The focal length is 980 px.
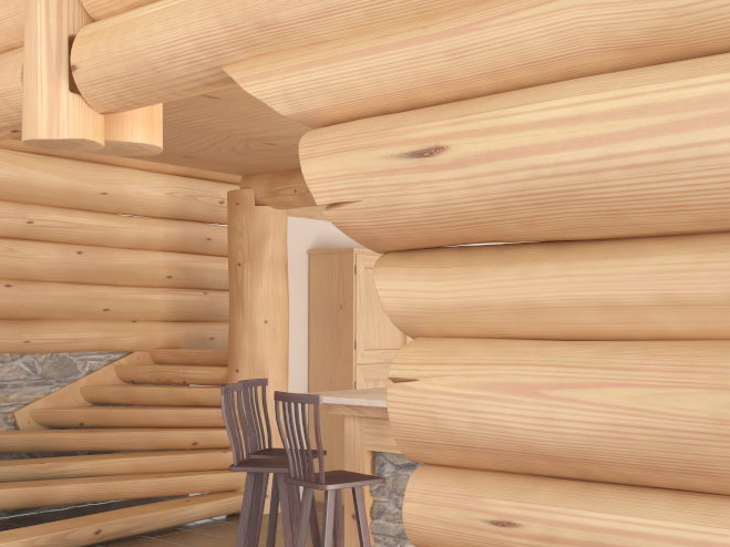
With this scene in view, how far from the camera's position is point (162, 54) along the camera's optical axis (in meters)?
4.43

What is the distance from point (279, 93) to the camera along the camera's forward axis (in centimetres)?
396

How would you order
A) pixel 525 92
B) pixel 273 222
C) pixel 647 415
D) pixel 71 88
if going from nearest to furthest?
pixel 647 415 → pixel 525 92 → pixel 71 88 → pixel 273 222

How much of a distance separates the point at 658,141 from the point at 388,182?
0.99 meters

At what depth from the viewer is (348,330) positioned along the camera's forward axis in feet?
30.0

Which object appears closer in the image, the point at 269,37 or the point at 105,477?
the point at 269,37

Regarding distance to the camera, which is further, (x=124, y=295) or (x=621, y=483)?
(x=124, y=295)

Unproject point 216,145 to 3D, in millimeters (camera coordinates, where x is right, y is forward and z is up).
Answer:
(-1123, 7468, 964)

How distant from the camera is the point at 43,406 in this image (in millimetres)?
8688

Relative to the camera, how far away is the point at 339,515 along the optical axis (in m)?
5.38

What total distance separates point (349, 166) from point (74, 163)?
6.03 meters

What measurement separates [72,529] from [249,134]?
312cm

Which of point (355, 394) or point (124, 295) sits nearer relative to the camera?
point (355, 394)

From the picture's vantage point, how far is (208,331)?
1006 centimetres

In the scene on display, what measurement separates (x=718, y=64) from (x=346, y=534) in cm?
382

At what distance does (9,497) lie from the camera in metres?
7.16

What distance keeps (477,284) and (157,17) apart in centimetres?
206

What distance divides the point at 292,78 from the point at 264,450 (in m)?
3.19

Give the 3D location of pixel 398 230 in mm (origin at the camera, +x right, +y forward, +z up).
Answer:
(118, 3516, 151)

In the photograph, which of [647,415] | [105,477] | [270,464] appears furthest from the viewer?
[105,477]

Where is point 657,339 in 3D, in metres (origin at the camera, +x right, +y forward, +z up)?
(0.90, 3.03, -0.20)

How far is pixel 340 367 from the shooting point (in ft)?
30.1

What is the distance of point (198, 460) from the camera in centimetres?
846
